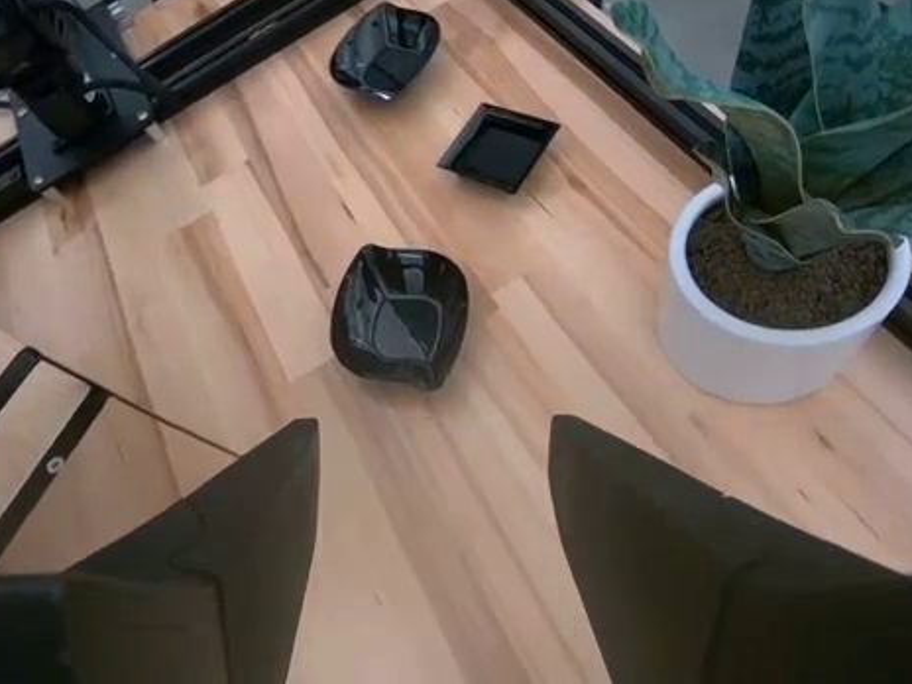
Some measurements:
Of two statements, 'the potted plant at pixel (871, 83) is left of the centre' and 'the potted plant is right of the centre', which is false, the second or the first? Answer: The first
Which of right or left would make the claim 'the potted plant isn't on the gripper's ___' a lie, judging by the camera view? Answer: Right
